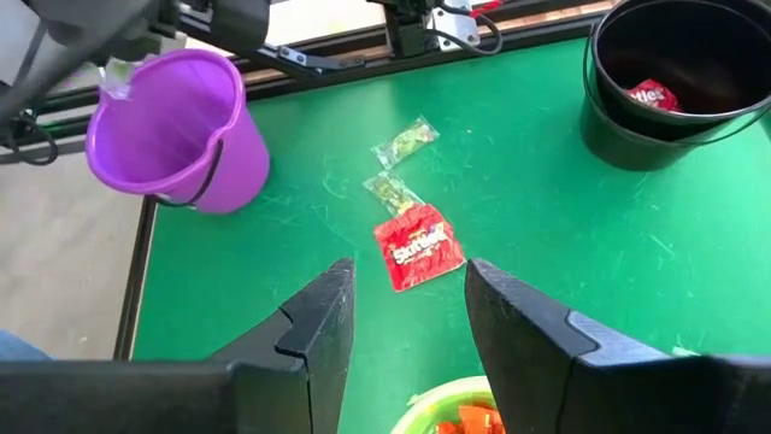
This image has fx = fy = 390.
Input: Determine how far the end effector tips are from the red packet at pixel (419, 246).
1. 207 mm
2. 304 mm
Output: 2
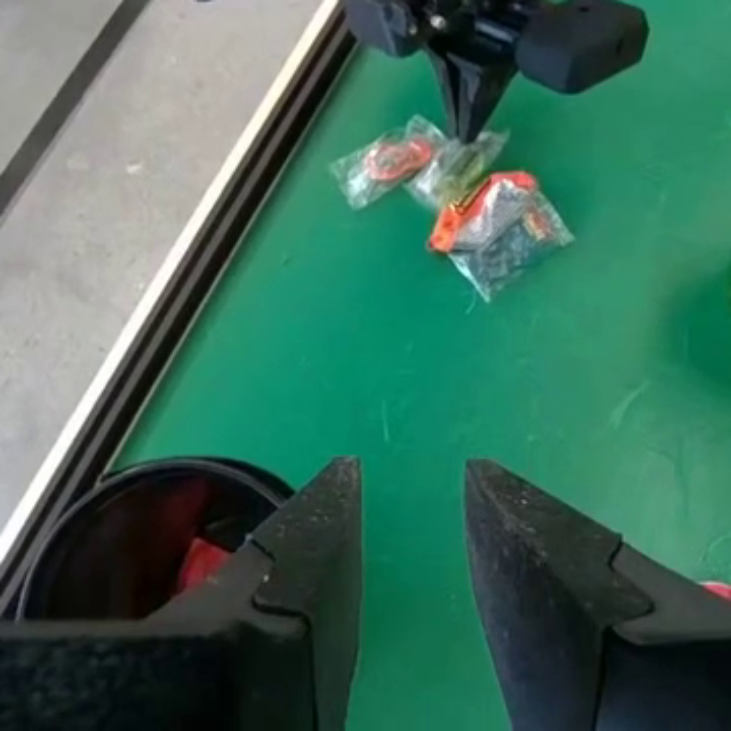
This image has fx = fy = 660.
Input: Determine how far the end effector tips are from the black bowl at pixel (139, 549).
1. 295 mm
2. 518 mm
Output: 1
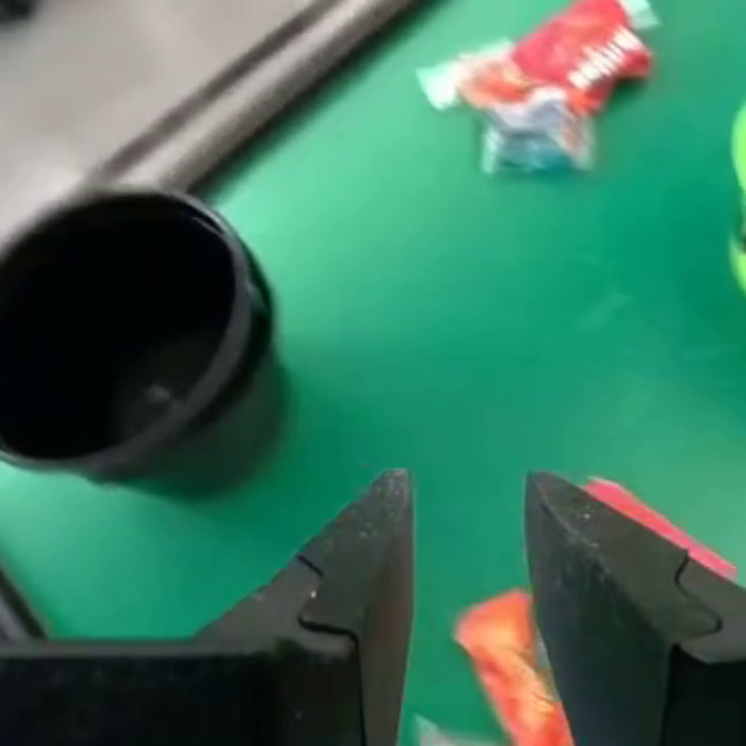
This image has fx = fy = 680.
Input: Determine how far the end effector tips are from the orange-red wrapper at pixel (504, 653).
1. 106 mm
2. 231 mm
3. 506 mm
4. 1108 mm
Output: 2
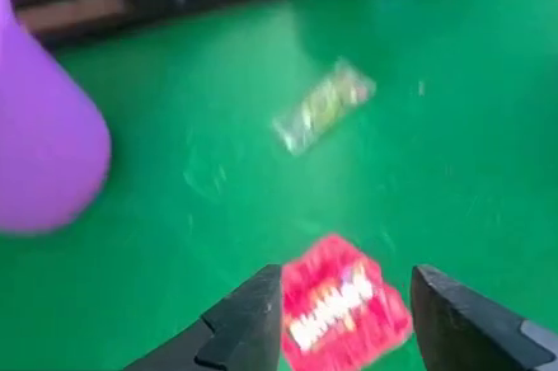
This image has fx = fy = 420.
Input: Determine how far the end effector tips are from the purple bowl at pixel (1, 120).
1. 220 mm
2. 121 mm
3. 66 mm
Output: 1
